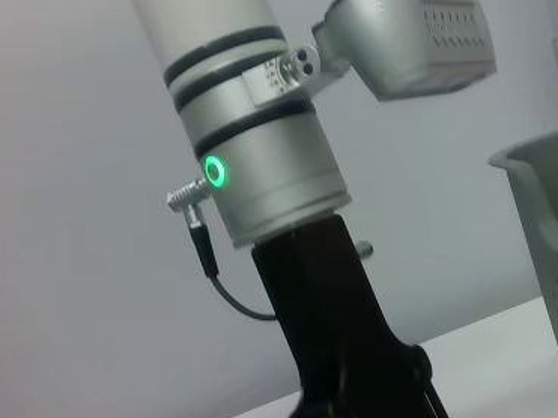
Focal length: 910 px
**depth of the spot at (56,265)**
80.1 centimeters, roughly.

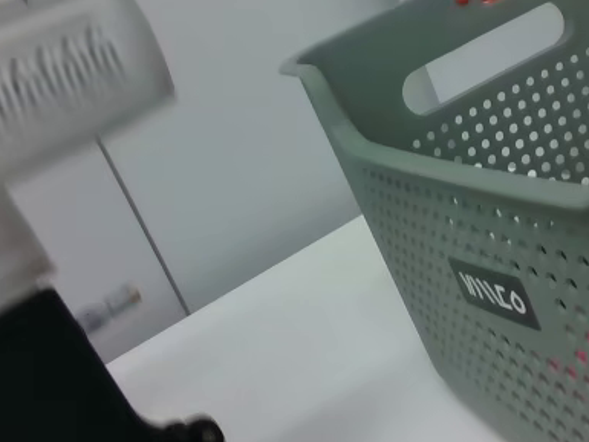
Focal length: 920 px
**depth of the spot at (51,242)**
79.1 centimeters, roughly.

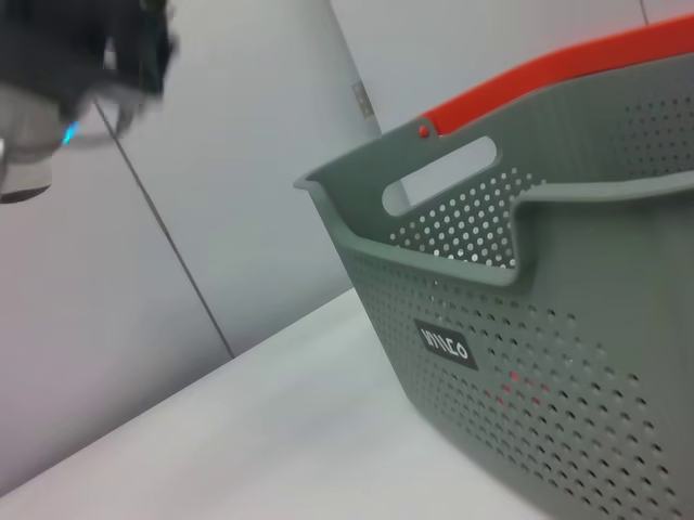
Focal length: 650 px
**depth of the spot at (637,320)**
21.2 centimeters, roughly.

